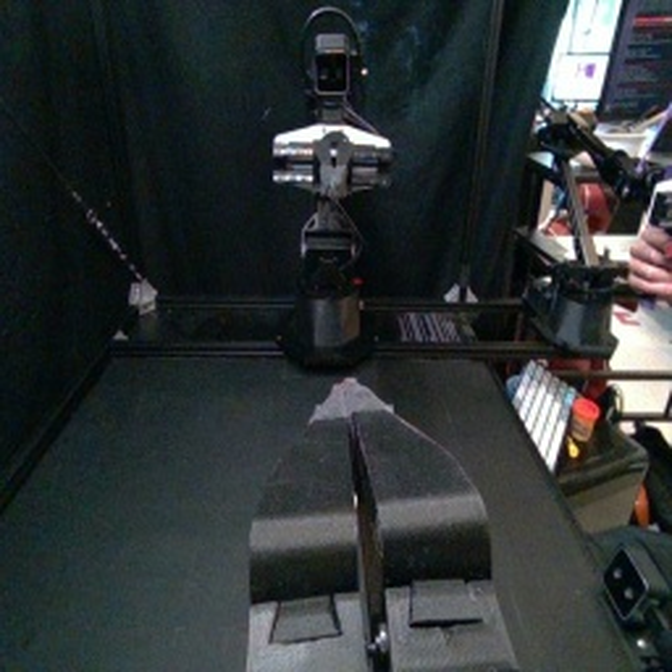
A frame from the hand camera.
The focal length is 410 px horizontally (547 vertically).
Please compare pixel <45, 518> and pixel <143, 431> and say which is nearer to the camera. Answer: Pixel <45, 518>.
Please compare pixel <458, 158> and pixel <282, 405> and say which is nearer to the camera. Answer: Pixel <282, 405>.
Please compare pixel <122, 303> and pixel <492, 402> and say which is nearer to the camera. Answer: Pixel <492, 402>.
